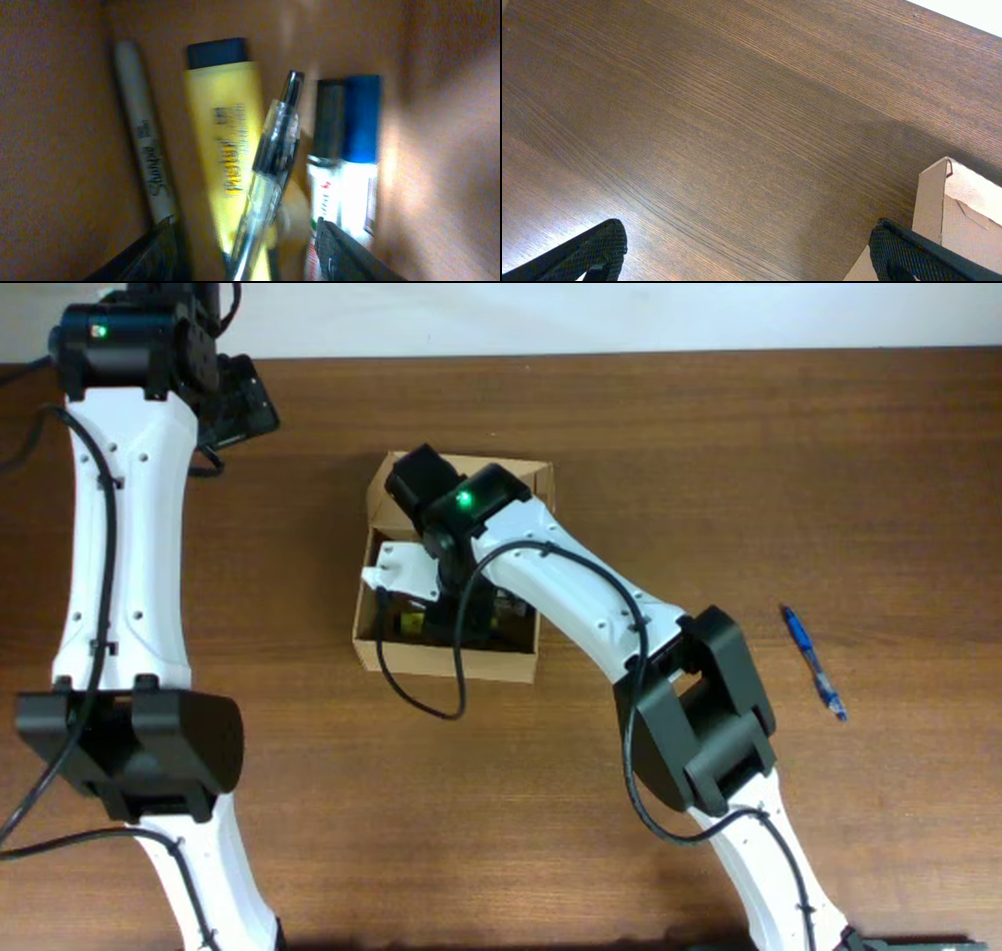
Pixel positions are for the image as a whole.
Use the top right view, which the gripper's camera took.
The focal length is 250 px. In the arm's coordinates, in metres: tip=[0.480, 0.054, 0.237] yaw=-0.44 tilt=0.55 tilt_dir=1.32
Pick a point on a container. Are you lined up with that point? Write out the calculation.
Container: pixel (963, 211)
Going straight down, the gripper lands at: (772, 180)
Error right in the image ≈ 0.226 m
Error up in the image ≈ -0.032 m
Image right, in the arm's axes = (cos(yaw), sin(yaw)) = (cos(-0.44), sin(-0.44)) = (0.905, -0.426)
Image up, in the arm's axes = (-sin(yaw), cos(yaw)) = (0.426, 0.905)
Move = error right × image right + error up × image up = 0.226 × (0.905, -0.426) + (-0.032) × (0.426, 0.905) = (0.191, -0.125) m
New position = tip + move = (0.480, 0.054) + (0.191, -0.125) = (0.671, -0.071) m
Distance to move = √(0.191² + (-0.125)²) = 0.228 m
Lined up (within 0.02 m)? 0.228 ≥ 0.02, so no
